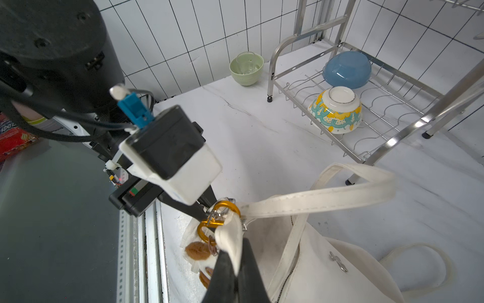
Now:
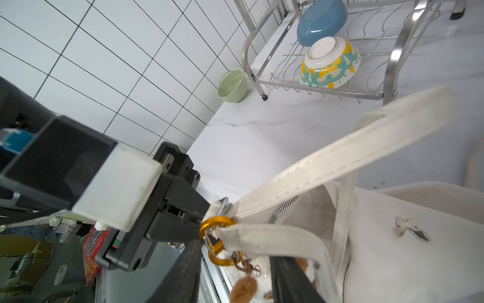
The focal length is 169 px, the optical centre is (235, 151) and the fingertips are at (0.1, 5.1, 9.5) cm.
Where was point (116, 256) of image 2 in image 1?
[131, 202]
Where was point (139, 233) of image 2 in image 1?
[154, 192]
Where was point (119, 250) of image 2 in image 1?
[135, 198]
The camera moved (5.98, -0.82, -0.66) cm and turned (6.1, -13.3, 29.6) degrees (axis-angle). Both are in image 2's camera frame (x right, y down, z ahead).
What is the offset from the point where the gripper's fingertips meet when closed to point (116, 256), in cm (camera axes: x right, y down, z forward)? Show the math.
Match in image 1: (131, 202)
Lens distortion: small
With the camera's turn undone = (131, 202) rotated by (-6.1, 13.3, -29.6) degrees = (214, 250)
Disparity in x = 214 − 116 = 98 px
Pixels from centre = 214 − 235 = -21 px
Depth = (focal length × move right − pixels from centre × move ahead) ÷ disparity = (169 × 5.98 − (-21) × (-0.66)) ÷ 98 = (1010.62 − 13.86) ÷ 98 = 996.76 ÷ 98 = 10.2 cm
Right of the camera ≈ -7.1 cm
Down from the camera ≈ 5.9 cm
From the fingertips = (right, down, depth) − fingertips = (-7.1, 5.9, 10.2) − (0.1, 5.1, 9.5) = (-7.2, 0.8, 0.7) cm
Between the fingers? no
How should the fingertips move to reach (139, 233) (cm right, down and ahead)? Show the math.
Match in image 1: (154, 192)
Lens distortion: small
With the camera's turn undone = (154, 192) rotated by (-6.1, 13.3, -29.6) degrees = (228, 232)
Disparity in x = 228 − 139 = 89 px
Pixels from centre = 228 − 235 = -7 px
Depth = (focal length × move right − pixels from centre × move ahead) ÷ disparity = (169 × 5.98 − (-7) × (-0.66)) ÷ 89 = (1010.62 − 4.62) ÷ 89 = 1006 ÷ 89 = 11.3 cm
Right of the camera ≈ -6.4 cm
Down from the camera ≈ 5.1 cm
From the fingertips = (right, down, depth) − fingertips = (-6.4, 5.1, 11.3) − (0.1, 5.1, 9.5) = (-6.5, 0.0, 1.8) cm
Between the fingers? no
